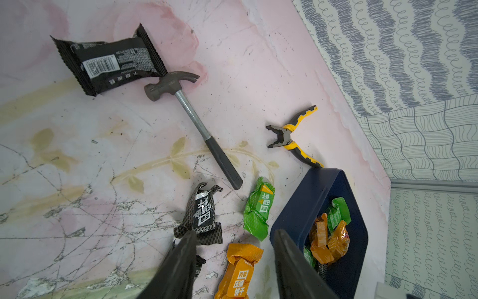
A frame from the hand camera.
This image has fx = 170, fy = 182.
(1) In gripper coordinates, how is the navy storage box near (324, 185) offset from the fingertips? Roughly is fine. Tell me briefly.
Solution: Move 157 millimeters right, 104 millimeters down and 172 millimeters forward.
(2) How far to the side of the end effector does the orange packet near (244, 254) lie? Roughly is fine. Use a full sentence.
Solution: To be in line with the orange packet near (244, 254), the fingertips should slide 12 millimeters right.
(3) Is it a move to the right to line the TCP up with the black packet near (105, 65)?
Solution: Nope
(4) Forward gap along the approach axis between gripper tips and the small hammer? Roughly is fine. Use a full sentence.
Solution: The along-axis distance from the fingertips to the small hammer works out to 138 millimeters.
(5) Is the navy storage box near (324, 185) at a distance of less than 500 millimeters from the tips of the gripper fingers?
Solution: Yep
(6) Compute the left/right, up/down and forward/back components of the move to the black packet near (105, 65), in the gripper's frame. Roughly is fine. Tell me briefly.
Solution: It's 120 millimeters left, 80 millimeters up and 106 millimeters forward.
